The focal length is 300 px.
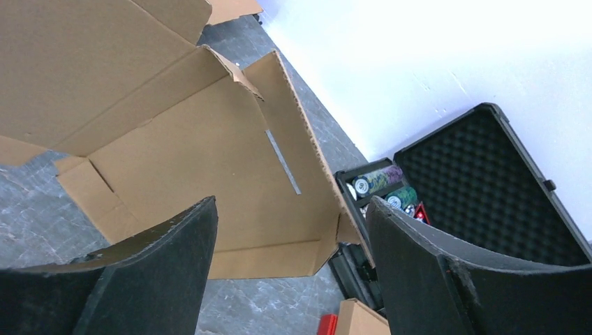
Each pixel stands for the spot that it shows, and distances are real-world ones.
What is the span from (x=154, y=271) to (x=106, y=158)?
231mm

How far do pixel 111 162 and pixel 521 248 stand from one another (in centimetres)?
61.9

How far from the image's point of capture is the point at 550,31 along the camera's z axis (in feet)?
1.48

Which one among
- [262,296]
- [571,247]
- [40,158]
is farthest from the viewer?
[571,247]

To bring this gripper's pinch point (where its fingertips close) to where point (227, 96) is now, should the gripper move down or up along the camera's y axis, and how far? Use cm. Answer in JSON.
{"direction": "up", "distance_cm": 6.3}

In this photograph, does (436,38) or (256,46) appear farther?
(256,46)

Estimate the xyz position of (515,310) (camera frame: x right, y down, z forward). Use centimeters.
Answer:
(3.9, 2.5, 5.3)

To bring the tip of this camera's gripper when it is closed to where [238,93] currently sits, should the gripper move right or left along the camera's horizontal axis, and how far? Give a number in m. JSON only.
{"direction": "left", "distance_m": 0.034}

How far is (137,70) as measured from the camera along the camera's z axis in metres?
0.18

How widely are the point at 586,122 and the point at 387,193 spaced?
0.32m

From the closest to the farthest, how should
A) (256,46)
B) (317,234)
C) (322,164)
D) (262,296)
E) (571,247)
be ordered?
(322,164) < (317,234) < (262,296) < (571,247) < (256,46)

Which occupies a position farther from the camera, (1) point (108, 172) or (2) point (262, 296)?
(2) point (262, 296)

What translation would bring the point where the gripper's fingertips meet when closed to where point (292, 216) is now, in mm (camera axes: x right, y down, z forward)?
(0, 18, 70)

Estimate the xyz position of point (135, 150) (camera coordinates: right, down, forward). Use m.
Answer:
(-0.132, -0.015, 0.250)

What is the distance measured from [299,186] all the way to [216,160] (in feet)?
0.22

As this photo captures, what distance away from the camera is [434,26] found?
0.53 metres

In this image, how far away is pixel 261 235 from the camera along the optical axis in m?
0.24

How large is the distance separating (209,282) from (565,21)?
0.61m

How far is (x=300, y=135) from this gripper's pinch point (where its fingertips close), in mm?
48

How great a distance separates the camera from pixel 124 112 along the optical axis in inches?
8.42

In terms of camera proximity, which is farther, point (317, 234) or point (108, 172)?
point (108, 172)

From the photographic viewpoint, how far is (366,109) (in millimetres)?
659

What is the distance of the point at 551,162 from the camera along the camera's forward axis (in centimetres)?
51.3

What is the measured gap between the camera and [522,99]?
1.651 ft

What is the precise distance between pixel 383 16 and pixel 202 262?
58.1 cm

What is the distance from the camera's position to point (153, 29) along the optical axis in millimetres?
150

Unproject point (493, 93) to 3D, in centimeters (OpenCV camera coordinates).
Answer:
(34.7, -13.2, 52.2)
